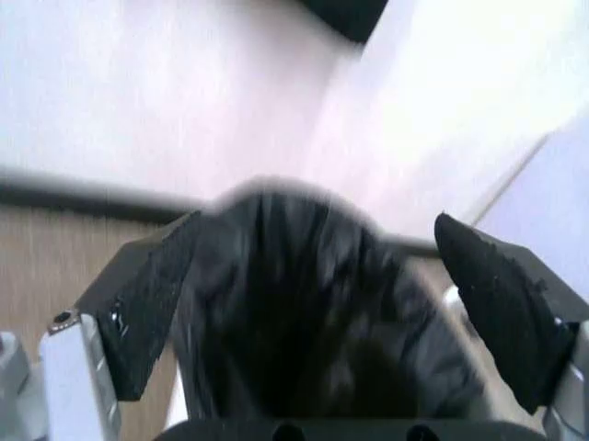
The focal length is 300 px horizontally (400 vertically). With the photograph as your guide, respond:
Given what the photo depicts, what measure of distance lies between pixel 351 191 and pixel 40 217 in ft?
1.833

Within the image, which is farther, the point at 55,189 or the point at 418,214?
the point at 418,214

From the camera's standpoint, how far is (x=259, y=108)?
484 millimetres

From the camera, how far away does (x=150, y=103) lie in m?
0.423

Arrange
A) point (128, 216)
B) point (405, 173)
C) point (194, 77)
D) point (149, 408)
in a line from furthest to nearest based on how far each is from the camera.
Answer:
point (405, 173), point (128, 216), point (194, 77), point (149, 408)

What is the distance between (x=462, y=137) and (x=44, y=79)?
30.60 inches

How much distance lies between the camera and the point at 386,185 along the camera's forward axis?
2.309 feet

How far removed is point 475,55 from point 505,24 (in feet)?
0.195

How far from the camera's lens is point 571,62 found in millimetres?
662

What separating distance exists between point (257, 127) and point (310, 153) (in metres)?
0.121

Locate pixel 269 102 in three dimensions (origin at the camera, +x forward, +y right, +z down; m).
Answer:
(0.483, -0.039, -0.146)

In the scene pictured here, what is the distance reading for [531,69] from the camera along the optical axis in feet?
2.081

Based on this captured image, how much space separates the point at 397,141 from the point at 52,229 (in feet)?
2.031

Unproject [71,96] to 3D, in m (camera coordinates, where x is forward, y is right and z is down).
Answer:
(0.384, -0.289, -0.122)

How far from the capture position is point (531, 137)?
0.783 meters

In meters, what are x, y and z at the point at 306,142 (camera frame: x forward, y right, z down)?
(0.556, 0.026, -0.111)

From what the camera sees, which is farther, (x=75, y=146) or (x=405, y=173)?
(x=405, y=173)

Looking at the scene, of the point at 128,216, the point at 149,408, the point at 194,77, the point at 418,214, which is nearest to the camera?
the point at 149,408

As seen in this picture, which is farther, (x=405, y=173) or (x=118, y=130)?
(x=405, y=173)

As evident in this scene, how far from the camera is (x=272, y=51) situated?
1.433ft

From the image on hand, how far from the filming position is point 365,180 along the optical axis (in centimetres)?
67.1

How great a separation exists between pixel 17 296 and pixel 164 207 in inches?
8.70

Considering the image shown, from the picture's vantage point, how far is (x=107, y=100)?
401 mm
